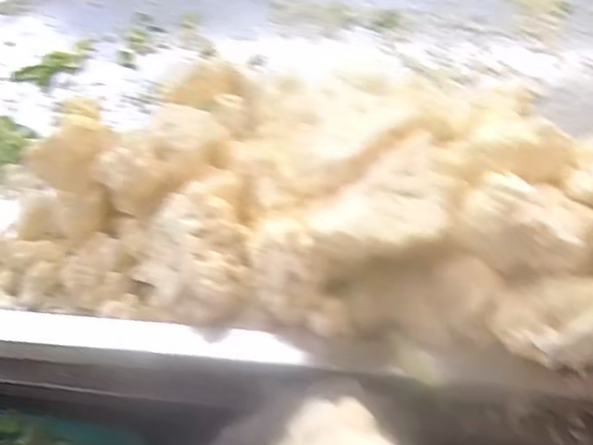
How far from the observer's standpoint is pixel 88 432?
638 millimetres

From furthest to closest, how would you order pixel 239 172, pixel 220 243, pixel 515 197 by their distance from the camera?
pixel 239 172 → pixel 220 243 → pixel 515 197

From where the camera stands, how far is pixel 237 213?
585 millimetres

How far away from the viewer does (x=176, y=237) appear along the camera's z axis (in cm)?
53.6

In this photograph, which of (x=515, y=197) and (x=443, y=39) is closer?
(x=515, y=197)

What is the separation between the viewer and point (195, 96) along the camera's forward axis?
0.755 meters

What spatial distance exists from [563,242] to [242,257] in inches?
9.80

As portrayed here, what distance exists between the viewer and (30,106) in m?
0.840

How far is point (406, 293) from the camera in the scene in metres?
0.548

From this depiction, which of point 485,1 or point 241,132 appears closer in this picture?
point 241,132

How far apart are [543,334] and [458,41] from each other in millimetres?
528

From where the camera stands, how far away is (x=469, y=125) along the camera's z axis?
69.5 centimetres

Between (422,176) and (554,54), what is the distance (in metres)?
0.472

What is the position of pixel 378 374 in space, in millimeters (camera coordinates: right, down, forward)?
(65, 123, 548)

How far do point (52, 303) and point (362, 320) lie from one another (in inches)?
11.70

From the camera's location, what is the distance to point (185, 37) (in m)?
0.924

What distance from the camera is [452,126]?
0.689 metres

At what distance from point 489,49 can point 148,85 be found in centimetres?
47.5

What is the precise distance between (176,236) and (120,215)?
14.5 cm

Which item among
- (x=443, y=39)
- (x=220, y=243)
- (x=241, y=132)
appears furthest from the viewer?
(x=443, y=39)

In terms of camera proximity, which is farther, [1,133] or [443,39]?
[443,39]

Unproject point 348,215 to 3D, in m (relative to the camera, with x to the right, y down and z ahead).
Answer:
(0.039, -0.007, 0.499)

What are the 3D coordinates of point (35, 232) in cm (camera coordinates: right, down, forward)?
(-26.8, 1.1, 64.2)
